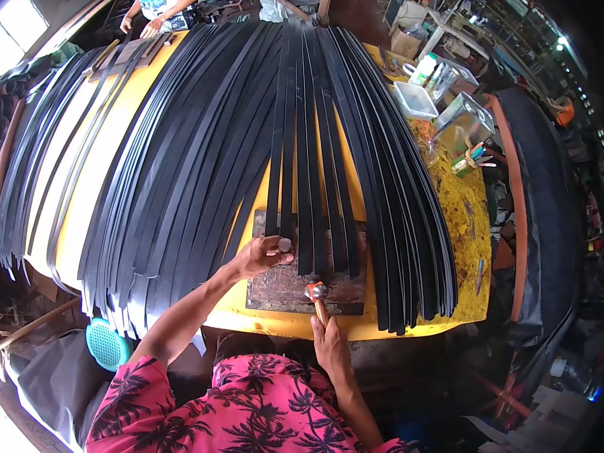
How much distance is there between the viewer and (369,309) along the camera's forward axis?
56.8cm

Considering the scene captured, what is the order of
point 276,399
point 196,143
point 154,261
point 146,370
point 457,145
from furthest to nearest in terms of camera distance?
1. point 457,145
2. point 196,143
3. point 154,261
4. point 276,399
5. point 146,370

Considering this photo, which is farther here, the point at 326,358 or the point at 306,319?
the point at 306,319

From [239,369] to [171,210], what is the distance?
0.441m

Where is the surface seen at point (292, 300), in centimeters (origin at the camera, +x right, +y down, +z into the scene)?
(-2.1, 17.8, 54.0)

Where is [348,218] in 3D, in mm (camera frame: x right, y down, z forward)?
(120, -20, 593)

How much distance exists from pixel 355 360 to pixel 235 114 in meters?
1.450

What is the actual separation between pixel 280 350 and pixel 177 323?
357 millimetres

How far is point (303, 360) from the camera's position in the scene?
53.9cm

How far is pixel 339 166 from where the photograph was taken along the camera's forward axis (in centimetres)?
64.5

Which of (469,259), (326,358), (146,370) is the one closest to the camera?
(146,370)

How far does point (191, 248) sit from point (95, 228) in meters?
0.343

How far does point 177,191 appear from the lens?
54.8 centimetres

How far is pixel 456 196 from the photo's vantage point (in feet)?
2.311

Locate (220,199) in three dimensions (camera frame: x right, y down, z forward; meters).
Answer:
(-0.209, -0.071, 0.571)

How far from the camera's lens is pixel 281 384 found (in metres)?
0.371

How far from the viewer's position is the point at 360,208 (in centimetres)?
61.6

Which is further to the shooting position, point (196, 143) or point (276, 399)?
point (196, 143)

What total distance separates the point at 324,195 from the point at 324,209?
0.139ft

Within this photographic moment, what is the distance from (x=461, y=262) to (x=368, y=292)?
1.256 feet

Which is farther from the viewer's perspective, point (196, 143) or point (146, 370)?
point (196, 143)

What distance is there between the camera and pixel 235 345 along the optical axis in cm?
61.9

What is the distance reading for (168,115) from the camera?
1.929 feet
